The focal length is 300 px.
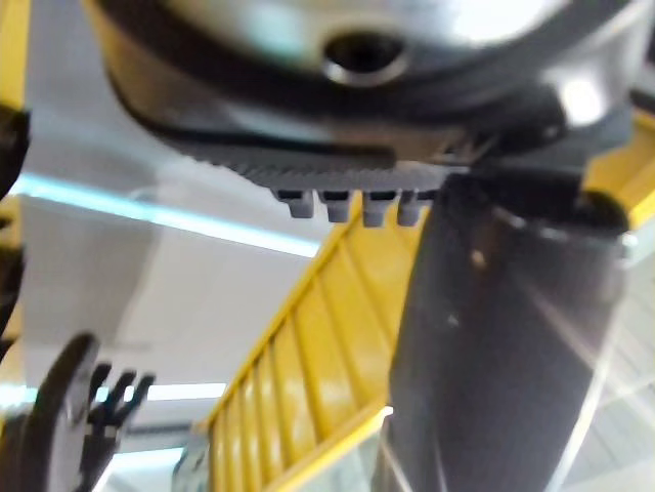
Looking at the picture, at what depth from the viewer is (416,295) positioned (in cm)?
6.3

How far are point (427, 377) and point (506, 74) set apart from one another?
5.2 cm

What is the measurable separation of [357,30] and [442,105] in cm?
1.6

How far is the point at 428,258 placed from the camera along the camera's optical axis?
61 mm

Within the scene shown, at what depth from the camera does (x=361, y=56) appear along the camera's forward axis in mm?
44

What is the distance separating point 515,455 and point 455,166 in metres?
0.053

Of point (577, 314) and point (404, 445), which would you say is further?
point (404, 445)

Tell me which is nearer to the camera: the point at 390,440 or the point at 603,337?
the point at 603,337

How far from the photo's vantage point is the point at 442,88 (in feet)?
0.147

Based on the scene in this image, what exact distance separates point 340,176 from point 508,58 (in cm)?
3.6

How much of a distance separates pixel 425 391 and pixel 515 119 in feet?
0.166

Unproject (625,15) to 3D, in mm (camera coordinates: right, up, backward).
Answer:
(34, 30, -36)

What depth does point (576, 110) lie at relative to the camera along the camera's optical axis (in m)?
0.046

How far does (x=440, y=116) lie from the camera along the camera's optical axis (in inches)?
1.88

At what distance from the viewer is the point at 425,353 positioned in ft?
0.200

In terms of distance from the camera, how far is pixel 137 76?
0.153 feet

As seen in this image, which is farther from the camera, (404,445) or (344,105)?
(404,445)

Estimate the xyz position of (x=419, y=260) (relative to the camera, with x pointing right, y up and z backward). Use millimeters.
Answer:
(16, 0, -64)

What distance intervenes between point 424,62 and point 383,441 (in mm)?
80

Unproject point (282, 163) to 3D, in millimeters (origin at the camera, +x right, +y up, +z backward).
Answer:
(-11, 19, -60)

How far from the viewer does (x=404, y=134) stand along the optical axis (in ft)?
0.166
